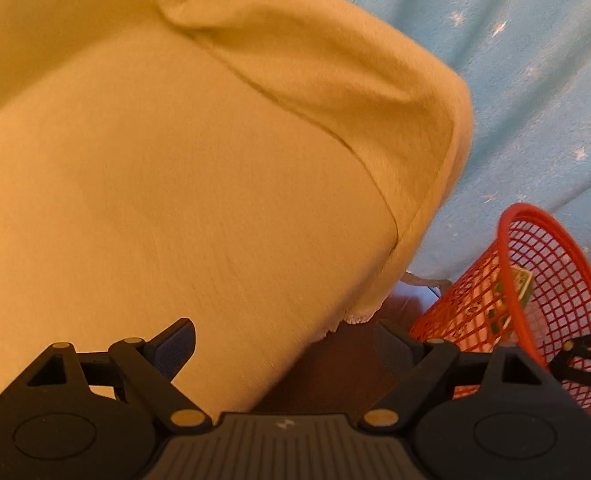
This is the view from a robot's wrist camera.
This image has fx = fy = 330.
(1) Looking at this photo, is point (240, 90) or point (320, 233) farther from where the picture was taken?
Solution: Point (240, 90)
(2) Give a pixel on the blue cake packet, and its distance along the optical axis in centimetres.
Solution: This photo doesn't show any blue cake packet.
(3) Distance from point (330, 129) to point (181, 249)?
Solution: Around 25.2 centimetres
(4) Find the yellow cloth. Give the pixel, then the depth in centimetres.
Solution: (162, 161), 34.7 centimetres
